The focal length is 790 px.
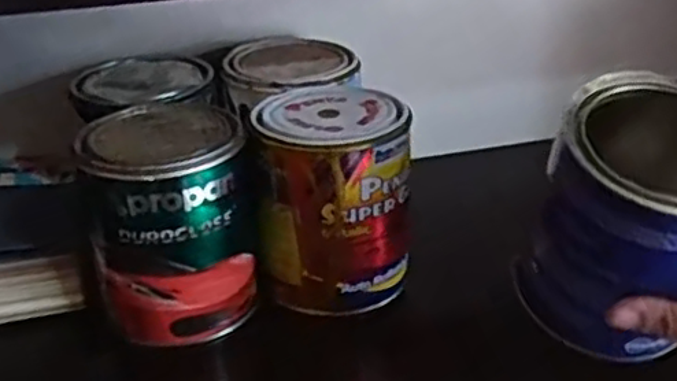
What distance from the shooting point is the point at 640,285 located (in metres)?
0.411

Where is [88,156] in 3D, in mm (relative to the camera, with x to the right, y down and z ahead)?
(-152, -20, 480)

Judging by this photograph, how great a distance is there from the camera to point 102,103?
561mm

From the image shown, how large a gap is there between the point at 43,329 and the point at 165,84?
0.202m

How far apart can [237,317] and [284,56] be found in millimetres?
219

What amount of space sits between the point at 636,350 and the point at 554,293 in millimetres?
57

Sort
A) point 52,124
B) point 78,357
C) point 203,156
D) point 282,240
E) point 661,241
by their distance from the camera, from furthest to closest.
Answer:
point 52,124, point 78,357, point 282,240, point 203,156, point 661,241

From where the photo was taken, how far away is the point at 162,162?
46.5 centimetres

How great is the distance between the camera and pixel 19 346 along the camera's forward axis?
0.560 metres

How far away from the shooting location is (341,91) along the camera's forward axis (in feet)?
1.857

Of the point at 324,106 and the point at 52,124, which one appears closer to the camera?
the point at 324,106

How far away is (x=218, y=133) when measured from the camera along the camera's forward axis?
0.503 metres

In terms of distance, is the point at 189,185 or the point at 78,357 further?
the point at 78,357

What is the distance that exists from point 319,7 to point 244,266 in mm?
263

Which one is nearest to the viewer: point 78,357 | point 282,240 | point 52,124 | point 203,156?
point 203,156

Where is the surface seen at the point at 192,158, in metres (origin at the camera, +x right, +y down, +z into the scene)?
(-0.087, -0.019, 0.470)

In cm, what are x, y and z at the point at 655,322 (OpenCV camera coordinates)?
(16.5, 6.9, 41.0)

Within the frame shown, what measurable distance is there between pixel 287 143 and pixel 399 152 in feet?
0.244

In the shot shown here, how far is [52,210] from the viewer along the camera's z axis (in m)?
0.597

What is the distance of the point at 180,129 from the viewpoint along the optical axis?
0.509m

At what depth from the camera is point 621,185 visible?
38.6 cm

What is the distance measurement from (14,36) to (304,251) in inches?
12.43
